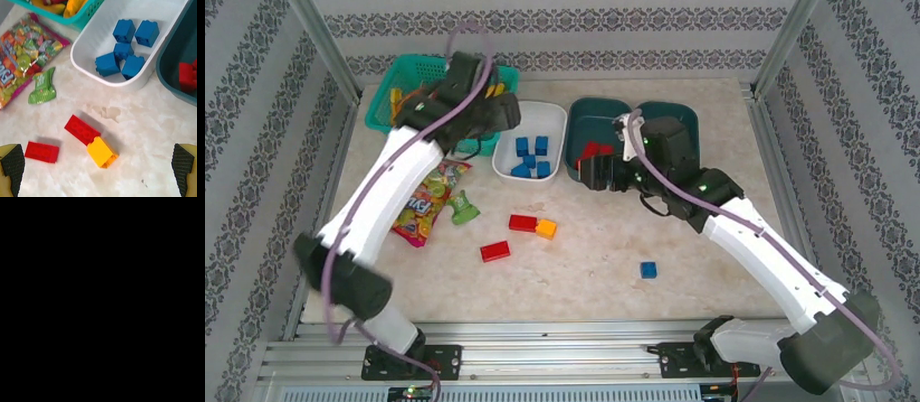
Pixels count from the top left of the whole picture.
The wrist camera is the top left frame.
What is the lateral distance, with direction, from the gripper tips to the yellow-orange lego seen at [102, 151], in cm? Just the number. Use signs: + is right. 0.9
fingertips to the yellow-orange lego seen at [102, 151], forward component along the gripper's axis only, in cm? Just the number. 17.3
